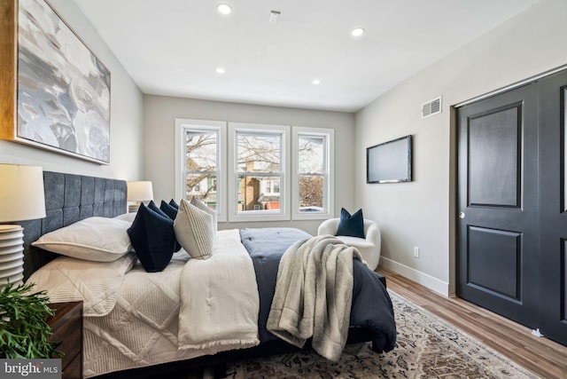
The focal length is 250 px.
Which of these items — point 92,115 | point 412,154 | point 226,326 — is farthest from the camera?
point 412,154

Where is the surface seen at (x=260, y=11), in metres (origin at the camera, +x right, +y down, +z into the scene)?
(-0.19, -1.46, 2.09)

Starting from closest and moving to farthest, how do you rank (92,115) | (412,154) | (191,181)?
(92,115) → (412,154) → (191,181)

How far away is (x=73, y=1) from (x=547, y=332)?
4.49 meters

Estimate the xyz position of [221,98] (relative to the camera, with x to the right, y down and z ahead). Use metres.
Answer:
(-0.97, -1.42, 3.99)

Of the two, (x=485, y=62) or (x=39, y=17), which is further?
(x=485, y=62)

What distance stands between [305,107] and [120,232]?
3578mm

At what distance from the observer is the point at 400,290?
295 centimetres

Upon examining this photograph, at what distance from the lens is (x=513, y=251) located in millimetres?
2260

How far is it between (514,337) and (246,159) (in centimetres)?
376

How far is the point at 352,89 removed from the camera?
12.0 ft

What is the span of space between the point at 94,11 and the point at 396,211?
3.93m

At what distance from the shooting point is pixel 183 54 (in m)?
2.75

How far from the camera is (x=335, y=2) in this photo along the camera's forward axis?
1983 mm

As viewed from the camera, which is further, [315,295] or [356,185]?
[356,185]

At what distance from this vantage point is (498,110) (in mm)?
2369

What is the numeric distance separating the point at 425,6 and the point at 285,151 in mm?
2705

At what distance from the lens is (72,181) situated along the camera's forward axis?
177cm

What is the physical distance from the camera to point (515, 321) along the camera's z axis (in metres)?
2.23

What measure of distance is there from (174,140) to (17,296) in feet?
11.2

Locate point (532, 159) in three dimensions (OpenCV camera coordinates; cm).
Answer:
(206, -25, 211)

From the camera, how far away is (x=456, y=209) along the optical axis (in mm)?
2795

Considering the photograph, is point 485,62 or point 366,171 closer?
point 485,62
